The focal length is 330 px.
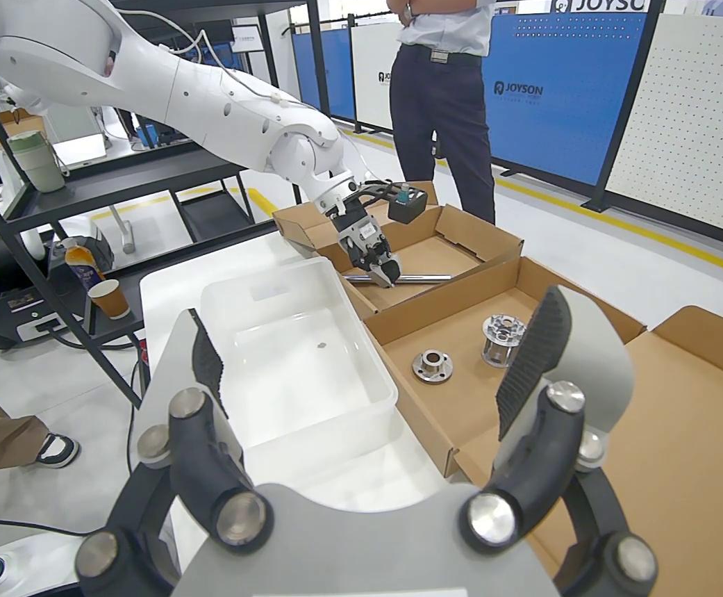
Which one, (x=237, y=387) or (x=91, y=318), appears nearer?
(x=237, y=387)

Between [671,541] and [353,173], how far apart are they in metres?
0.54

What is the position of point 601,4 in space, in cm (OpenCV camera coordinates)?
(126.5, -154.4, 145.4)

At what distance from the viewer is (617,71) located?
1503mm

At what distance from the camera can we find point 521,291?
0.57 metres

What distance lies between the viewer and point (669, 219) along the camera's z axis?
1616 millimetres

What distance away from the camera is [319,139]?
0.46 metres

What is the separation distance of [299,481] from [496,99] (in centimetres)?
257.8

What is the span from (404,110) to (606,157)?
4.387 ft

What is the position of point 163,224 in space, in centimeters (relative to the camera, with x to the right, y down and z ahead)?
(-127.3, -46.0, 216.1)

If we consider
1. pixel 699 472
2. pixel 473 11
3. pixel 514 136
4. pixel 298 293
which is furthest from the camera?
pixel 514 136

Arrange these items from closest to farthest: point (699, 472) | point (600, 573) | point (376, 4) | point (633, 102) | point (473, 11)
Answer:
point (600, 573) → point (699, 472) → point (473, 11) → point (633, 102) → point (376, 4)

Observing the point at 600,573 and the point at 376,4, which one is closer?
the point at 600,573

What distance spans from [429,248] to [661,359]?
442mm

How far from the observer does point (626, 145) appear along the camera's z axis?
1614 millimetres

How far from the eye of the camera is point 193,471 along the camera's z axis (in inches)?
2.73

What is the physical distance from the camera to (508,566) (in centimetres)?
5.3

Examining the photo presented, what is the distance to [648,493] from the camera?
10.97 inches

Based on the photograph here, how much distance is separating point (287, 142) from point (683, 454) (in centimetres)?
57.7

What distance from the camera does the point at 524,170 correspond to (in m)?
2.20

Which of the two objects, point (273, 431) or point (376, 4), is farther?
point (376, 4)

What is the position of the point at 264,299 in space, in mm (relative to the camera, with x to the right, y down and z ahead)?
(-153, 5, 538)

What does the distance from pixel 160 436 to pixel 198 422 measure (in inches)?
0.43
